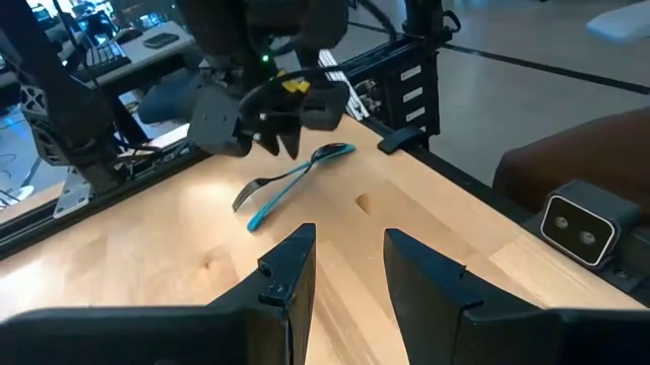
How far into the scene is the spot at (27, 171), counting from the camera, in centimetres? 275.8 cm
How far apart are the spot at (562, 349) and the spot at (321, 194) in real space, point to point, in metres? 0.341 m
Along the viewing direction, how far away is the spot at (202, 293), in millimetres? 315 mm
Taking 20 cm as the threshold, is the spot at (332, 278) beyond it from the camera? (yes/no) yes
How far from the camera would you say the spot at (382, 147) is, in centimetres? 40.7 cm
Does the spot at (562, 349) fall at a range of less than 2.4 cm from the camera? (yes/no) no
